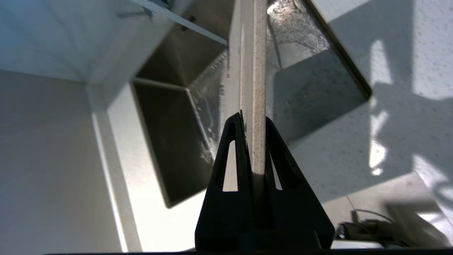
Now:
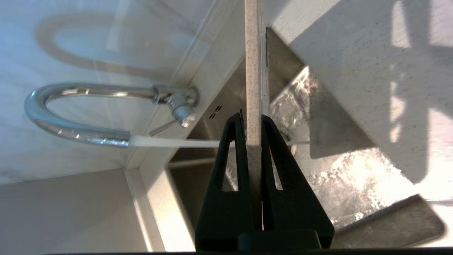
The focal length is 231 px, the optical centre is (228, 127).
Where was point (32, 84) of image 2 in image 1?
out of view
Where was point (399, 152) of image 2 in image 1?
[348, 29]
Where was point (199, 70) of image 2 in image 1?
out of view
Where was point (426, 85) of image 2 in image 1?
out of view
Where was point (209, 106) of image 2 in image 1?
[184, 13]
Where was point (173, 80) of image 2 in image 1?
out of view
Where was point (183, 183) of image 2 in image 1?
[147, 105]
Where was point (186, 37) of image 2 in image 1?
out of view
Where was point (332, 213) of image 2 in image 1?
[284, 133]
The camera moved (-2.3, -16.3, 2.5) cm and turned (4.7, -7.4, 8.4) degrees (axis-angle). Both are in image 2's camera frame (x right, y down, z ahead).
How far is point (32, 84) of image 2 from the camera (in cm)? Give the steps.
Same point in image 1: out of view, so can't triangulate
Depth by eye ≈ 42.5 cm
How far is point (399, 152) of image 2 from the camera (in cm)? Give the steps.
Same point in image 1: (348, 29)
Lens distortion: small
Corrected for the turn = (348, 29) rotated by (-4.7, 7.4, -8.4) degrees = (368, 25)
Shift in y = 25 − 152 = -127 px
Pixels from centre = 25 − 127 = -102 px
Depth = (focal length × move down − pixels from centre × move ahead) ÷ shift = (231 × (-16.3) − (-102) × 2.5) ÷ (-127) = (-3765.3 − (-255)) ÷ (-127) = -3510.3 ÷ (-127) = 27.6 cm
